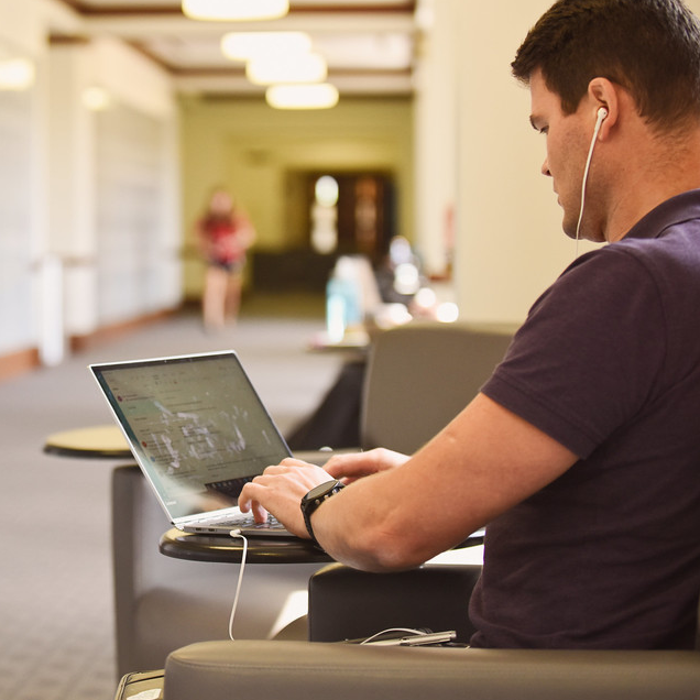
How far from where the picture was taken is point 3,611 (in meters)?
3.63

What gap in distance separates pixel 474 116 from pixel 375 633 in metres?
2.22

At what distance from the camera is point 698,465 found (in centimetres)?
121

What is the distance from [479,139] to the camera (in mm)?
3614

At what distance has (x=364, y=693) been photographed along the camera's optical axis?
1161 mm

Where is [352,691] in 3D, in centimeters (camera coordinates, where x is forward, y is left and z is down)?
(116, 0, 35)

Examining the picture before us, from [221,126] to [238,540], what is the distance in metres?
18.0

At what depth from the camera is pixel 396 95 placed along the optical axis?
61.9ft

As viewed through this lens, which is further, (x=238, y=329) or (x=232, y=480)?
(x=238, y=329)

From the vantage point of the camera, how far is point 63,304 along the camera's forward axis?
11.0 m

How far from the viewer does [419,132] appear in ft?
47.4

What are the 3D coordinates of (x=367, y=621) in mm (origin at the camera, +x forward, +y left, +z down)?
(1764, -27, 425)

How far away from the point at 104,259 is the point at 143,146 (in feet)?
9.24

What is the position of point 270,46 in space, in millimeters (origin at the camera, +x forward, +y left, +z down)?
(10881, 772, -2934)

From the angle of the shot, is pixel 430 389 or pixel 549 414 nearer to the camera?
pixel 549 414

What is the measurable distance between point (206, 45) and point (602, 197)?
44.8ft

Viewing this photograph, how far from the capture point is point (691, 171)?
4.25 ft

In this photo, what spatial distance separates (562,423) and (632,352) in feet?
0.33

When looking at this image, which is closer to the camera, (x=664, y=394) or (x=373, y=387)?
(x=664, y=394)

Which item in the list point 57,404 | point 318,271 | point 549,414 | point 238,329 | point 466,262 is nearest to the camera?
point 549,414

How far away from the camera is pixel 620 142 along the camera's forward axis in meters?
1.30

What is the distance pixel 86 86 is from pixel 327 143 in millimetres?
8272

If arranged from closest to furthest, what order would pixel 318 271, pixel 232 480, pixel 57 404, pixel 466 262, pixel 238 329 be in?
pixel 232 480
pixel 466 262
pixel 57 404
pixel 238 329
pixel 318 271
